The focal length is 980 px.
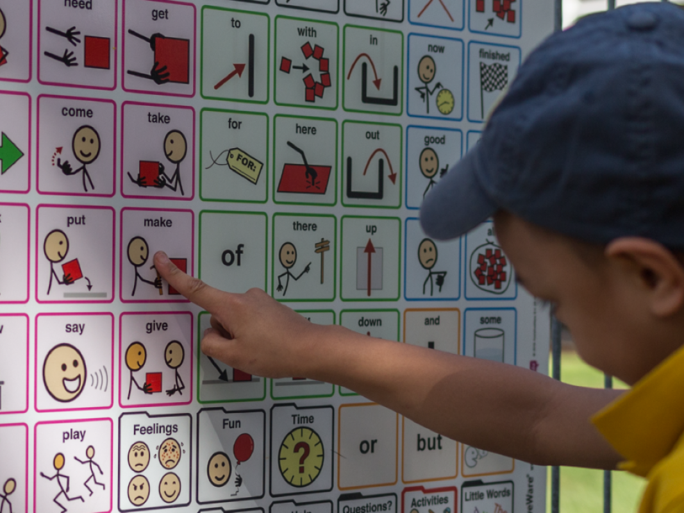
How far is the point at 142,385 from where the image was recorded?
3.31 feet

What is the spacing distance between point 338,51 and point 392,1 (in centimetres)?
9

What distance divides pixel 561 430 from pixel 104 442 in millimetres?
475

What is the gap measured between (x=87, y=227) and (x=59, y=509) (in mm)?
285

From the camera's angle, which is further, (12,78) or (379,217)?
(379,217)

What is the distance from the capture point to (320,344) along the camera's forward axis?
100cm

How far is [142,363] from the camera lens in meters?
1.01

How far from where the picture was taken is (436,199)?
0.76 meters

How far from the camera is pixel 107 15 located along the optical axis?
0.98 meters

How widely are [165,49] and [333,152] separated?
0.72 ft

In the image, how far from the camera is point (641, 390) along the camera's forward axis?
0.67m

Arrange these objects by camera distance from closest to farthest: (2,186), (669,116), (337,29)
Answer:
(669,116), (2,186), (337,29)

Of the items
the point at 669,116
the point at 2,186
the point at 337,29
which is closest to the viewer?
the point at 669,116

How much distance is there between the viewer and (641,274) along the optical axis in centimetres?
66

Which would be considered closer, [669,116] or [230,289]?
[669,116]

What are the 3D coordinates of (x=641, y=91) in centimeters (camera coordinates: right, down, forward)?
(19, -10, 63)

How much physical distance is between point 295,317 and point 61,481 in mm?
287

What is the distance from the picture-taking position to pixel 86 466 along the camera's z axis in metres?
0.99

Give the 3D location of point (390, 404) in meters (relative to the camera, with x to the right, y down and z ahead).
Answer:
(0.05, 0.16, 1.06)

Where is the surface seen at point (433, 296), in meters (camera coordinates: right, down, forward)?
(0.11, 0.05, 1.17)

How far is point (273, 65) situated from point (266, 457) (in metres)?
0.43

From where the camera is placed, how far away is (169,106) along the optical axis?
1006 millimetres

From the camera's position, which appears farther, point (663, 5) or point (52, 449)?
point (52, 449)
